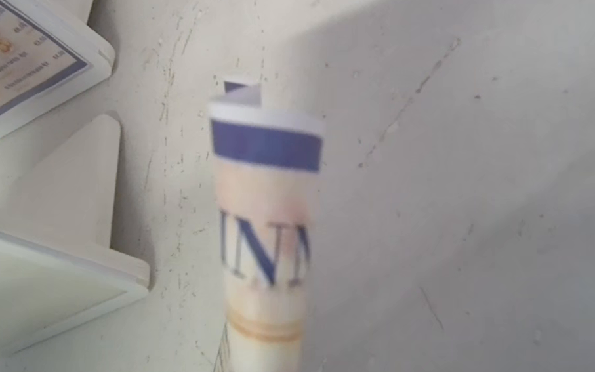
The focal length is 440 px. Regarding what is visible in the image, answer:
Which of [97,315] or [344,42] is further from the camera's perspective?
[97,315]

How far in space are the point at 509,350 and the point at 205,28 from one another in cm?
18.8

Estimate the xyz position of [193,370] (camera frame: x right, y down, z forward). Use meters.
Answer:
(-0.049, 0.078, 0.199)

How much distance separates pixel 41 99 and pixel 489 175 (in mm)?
272

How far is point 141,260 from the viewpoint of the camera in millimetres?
211

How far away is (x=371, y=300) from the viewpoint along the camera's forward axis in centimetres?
16.3

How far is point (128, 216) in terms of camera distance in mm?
237

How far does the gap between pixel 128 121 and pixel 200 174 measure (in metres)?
0.07

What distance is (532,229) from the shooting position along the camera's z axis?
0.14m

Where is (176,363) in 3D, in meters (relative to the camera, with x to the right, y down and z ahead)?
(-0.058, 0.078, 0.205)

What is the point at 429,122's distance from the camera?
0.532 ft

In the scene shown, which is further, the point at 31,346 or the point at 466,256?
the point at 31,346

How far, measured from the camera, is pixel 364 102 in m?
0.18

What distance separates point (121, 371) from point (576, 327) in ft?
0.65

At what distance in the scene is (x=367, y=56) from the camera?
0.18m

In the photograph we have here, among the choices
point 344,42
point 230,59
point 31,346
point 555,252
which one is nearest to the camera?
point 555,252

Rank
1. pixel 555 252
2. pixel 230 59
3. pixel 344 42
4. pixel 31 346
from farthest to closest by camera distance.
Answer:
pixel 31 346, pixel 230 59, pixel 344 42, pixel 555 252

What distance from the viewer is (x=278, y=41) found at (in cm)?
20.2

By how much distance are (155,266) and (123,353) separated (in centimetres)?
4.7

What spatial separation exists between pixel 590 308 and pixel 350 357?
0.07 metres

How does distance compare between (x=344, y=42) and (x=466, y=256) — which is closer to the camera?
(x=466, y=256)

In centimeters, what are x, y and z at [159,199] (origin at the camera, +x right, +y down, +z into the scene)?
(-7.4, 0.6, 22.7)

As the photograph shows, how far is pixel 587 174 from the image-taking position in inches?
5.39
